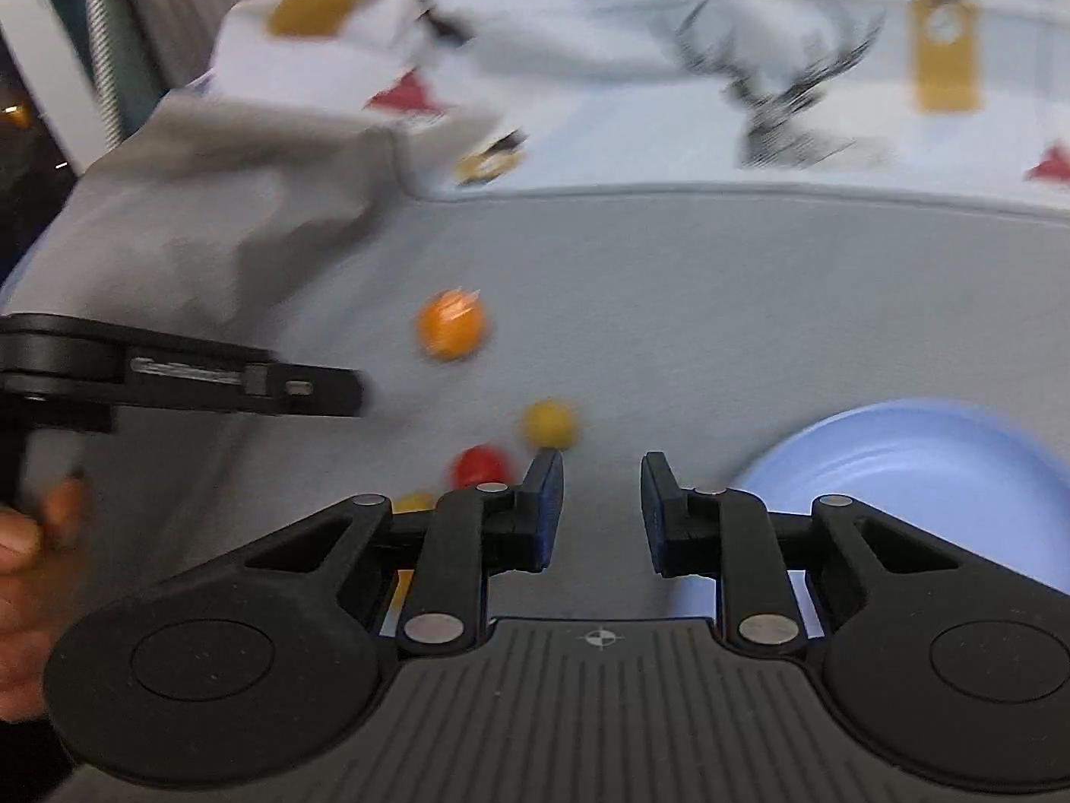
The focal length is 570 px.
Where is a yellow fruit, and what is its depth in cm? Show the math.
Position in the image: (548, 422)
Edges: (521, 421), (579, 427)
Span in the image = √((579 - 521)² + (427 - 421)²) = 58 px
True span ≈ 2.9 cm
Depth = focal length × true span / span in the image = 570 × 2.9 / 58 = 28.5 cm
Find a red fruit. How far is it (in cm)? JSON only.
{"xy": [479, 465], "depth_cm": 26.0}
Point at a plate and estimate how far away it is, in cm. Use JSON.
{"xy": [935, 468], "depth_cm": 22.9}
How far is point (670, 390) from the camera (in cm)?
29.9
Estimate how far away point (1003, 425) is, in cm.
21.4
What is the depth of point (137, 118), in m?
0.586
